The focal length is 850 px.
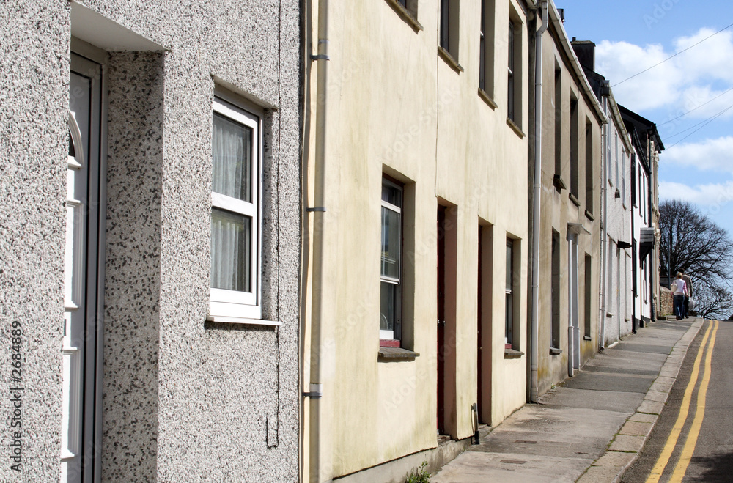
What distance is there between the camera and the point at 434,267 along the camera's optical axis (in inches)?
346

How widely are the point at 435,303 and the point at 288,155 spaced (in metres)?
3.52

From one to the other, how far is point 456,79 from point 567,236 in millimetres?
8515

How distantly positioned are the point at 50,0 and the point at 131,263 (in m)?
1.35

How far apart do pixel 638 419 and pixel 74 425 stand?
9.51 meters

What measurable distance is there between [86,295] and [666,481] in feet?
20.8

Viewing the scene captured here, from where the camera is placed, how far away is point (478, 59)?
419 inches

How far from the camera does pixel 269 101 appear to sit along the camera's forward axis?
5.48m

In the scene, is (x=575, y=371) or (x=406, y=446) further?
(x=575, y=371)

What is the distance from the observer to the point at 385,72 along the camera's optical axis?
24.4 ft

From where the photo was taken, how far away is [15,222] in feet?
10.7

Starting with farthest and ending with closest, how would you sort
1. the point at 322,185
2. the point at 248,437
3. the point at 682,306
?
1. the point at 682,306
2. the point at 322,185
3. the point at 248,437

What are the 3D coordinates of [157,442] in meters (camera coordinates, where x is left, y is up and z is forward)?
(1.03, -0.99, 4.18)

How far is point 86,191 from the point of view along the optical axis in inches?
163

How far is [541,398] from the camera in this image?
1375 centimetres

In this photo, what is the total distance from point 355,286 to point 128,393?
2856 millimetres

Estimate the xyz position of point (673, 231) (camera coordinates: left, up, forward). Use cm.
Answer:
(-2667, 83, 7381)

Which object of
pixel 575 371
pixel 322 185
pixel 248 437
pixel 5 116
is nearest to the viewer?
pixel 5 116

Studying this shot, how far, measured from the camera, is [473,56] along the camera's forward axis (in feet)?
34.2

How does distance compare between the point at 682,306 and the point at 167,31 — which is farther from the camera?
the point at 682,306

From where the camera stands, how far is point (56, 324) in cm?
347

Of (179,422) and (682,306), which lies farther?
(682,306)

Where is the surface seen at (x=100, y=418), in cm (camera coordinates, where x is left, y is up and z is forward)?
(132, -88, 420)
